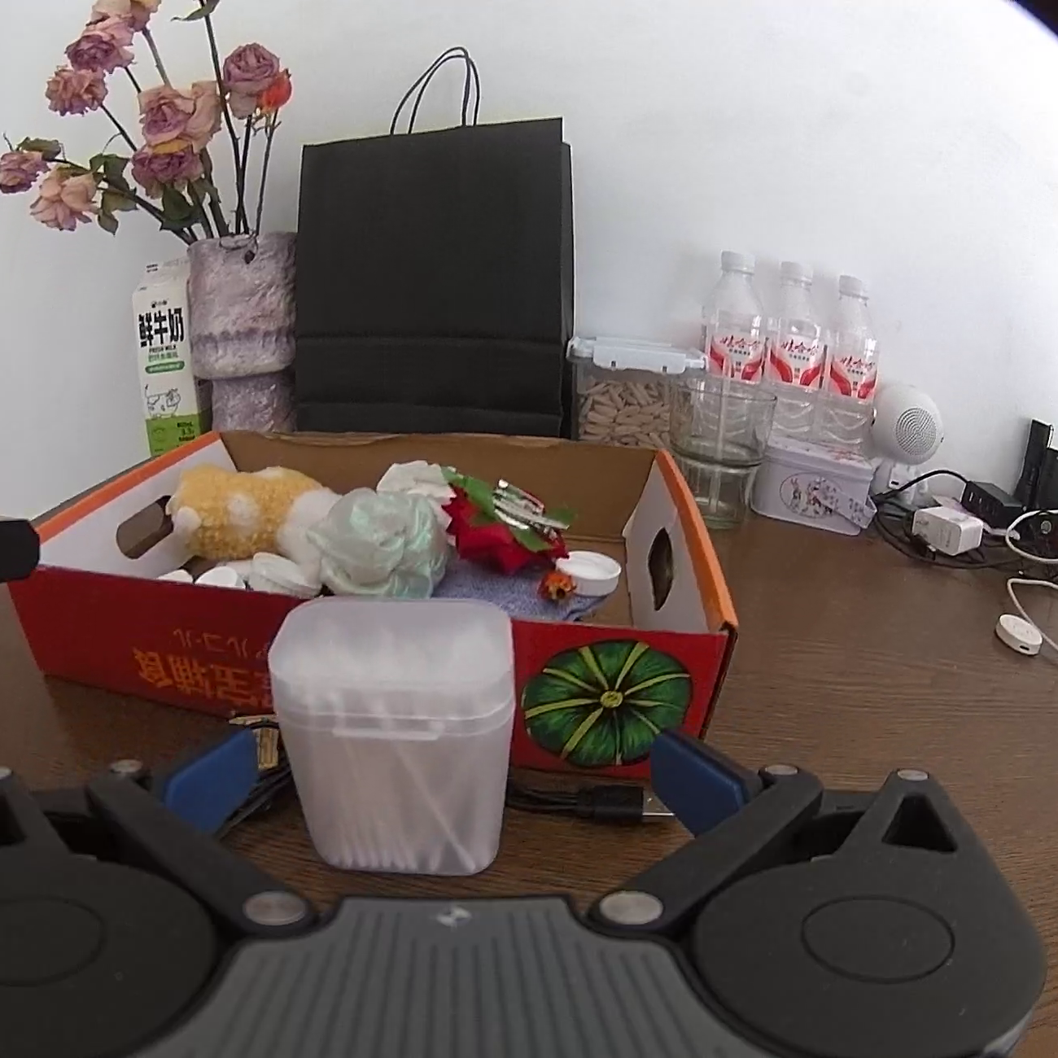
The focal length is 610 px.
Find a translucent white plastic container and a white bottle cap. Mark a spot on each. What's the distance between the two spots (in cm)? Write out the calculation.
Translucent white plastic container: pixel (393, 696), depth ≈ 15.0 cm
White bottle cap: pixel (732, 262), depth ≈ 46.1 cm
Gap across the image ≈ 42.7 cm
Depth gap = 46.1 - 15.0 = 31.1 cm
Total distance = √(gap across the image² + depth gap²) = √(42.7² + 31.1²) = 52.8 cm
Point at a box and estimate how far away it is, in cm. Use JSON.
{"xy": [623, 674], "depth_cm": 19.6}
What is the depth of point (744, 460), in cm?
42.2
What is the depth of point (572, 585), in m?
0.253
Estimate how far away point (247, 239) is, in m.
0.488
